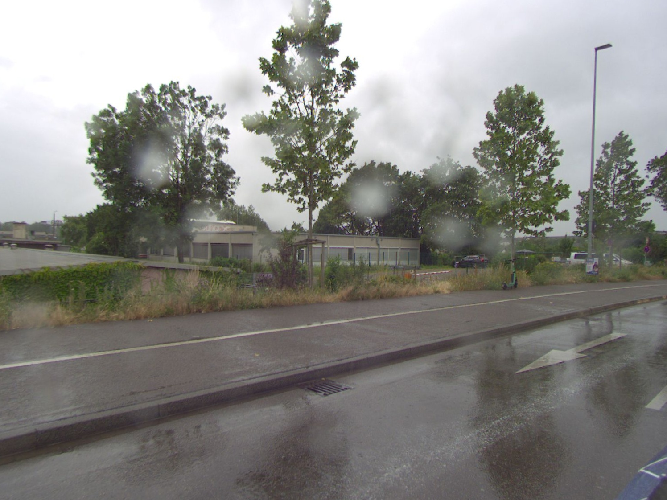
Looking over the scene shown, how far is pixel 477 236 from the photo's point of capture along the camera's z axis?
6513cm

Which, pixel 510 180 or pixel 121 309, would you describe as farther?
pixel 510 180

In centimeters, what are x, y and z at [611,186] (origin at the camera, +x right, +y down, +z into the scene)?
(1785, -391, 3010)

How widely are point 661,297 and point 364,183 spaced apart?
191ft

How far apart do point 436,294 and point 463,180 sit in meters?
54.2

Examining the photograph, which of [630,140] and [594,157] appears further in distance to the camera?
[630,140]

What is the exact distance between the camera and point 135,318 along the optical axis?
304 inches

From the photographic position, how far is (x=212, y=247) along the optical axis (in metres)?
52.9

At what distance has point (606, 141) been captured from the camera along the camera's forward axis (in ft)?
94.7

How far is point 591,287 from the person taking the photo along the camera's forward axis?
19.8 metres

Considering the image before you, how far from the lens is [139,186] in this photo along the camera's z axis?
3143cm

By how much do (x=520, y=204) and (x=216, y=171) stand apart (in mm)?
26512

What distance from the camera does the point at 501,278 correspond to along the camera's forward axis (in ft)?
59.1

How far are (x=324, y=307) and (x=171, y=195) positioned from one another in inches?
1019

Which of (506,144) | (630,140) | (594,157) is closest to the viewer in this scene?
(506,144)

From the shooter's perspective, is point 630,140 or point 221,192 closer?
point 630,140

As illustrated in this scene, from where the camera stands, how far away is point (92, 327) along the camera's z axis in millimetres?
6813

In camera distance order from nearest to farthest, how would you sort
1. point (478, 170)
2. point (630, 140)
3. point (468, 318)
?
point (468, 318) < point (630, 140) < point (478, 170)

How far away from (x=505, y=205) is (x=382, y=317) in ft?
46.3

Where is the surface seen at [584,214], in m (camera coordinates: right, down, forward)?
(15.66, -2.14, 29.10)

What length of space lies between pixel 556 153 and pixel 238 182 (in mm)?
24015

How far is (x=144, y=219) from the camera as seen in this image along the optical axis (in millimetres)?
31728

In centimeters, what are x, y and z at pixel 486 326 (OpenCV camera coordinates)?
(291, 141, 876)
